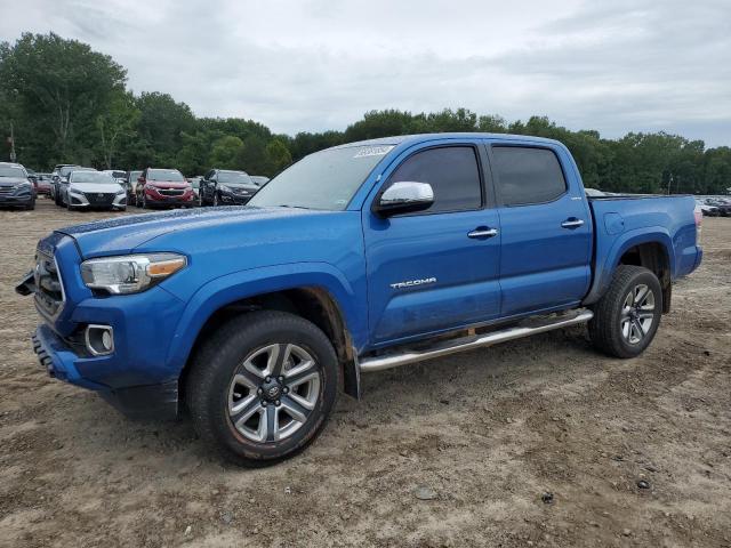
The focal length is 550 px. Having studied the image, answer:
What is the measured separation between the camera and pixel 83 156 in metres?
64.2

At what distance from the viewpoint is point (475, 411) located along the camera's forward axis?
12.3 ft

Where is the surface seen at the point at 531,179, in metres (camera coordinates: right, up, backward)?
(1.27, 0.72, -4.23)

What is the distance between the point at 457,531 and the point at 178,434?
1.81m

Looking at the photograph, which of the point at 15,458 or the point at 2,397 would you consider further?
the point at 2,397

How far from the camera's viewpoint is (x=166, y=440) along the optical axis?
131 inches

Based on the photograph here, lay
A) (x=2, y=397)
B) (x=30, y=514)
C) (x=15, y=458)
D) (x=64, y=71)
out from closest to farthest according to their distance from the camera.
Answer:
(x=30, y=514) < (x=15, y=458) < (x=2, y=397) < (x=64, y=71)

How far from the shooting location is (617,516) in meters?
2.59

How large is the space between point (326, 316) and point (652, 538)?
1.95 metres

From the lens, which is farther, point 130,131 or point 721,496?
point 130,131

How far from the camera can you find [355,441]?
10.9ft

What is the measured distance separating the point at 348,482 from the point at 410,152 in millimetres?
2068

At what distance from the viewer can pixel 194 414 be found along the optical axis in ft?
9.16

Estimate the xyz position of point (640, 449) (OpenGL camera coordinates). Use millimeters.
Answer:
(1596, -1019, -3221)

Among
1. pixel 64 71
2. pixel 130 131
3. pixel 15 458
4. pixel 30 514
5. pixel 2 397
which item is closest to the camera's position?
pixel 30 514

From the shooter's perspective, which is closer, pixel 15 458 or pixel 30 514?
pixel 30 514

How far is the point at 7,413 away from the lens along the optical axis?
144 inches

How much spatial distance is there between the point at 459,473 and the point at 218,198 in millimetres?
19175

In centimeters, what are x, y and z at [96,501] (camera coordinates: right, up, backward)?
(-132, -112, -272)

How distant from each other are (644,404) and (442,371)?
146 centimetres

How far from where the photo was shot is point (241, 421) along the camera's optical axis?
2.88m

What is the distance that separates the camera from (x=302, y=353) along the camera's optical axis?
3045mm

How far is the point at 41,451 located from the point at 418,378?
2.56 metres
